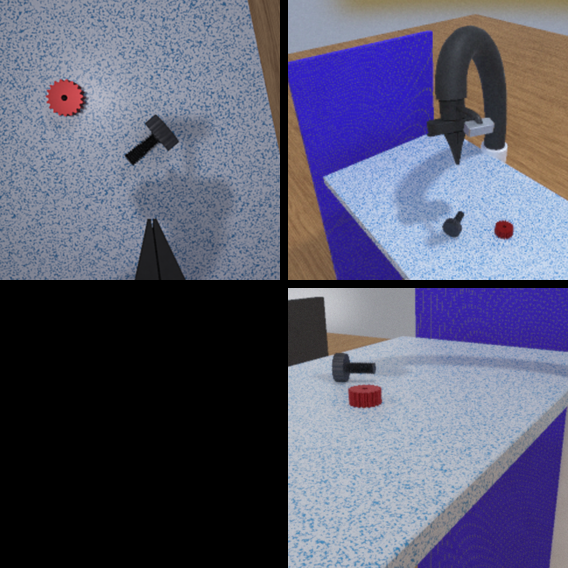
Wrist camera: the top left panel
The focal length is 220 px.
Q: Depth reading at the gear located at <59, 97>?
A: Approx. 10.9 inches.
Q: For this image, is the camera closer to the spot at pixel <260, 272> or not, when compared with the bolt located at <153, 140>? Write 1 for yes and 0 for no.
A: 0
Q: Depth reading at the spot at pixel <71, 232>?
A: Approx. 12.8 inches.
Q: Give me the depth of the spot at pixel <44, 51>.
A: Approx. 11.4 inches.
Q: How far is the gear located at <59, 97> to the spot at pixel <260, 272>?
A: Approx. 15.6 inches.
